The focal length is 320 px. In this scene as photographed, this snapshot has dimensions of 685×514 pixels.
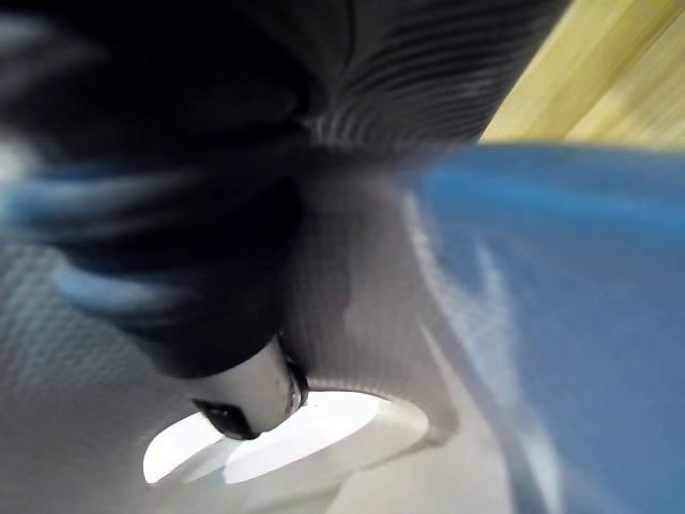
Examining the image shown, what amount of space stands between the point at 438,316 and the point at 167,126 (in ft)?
0.212

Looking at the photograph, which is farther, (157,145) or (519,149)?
(519,149)

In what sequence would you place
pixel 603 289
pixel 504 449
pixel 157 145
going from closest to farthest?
pixel 157 145, pixel 603 289, pixel 504 449

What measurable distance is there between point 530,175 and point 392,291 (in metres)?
0.035

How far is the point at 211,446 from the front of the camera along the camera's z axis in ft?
0.310

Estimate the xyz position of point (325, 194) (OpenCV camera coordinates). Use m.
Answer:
(-0.002, -0.015, 0.061)

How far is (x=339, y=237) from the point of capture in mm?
67

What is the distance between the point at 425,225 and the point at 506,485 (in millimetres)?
74

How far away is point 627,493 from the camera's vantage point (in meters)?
0.062

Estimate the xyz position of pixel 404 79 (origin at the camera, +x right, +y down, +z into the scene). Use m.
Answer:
(0.012, -0.033, 0.055)

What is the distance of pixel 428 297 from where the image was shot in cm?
7.4

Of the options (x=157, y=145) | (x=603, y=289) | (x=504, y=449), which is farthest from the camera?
(x=504, y=449)

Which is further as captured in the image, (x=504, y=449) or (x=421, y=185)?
(x=504, y=449)

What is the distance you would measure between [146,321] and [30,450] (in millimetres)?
66

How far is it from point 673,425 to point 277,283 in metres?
0.072

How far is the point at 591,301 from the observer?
0.057 metres

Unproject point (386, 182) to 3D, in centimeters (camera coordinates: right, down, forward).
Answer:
(1.0, -1.7, 6.3)

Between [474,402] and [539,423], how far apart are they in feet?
0.049

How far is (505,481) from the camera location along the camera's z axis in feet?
0.279

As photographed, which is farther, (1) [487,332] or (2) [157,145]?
(1) [487,332]

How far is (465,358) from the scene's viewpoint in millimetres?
79

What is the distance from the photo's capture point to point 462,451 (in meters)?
0.091

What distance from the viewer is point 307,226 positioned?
2.49 inches
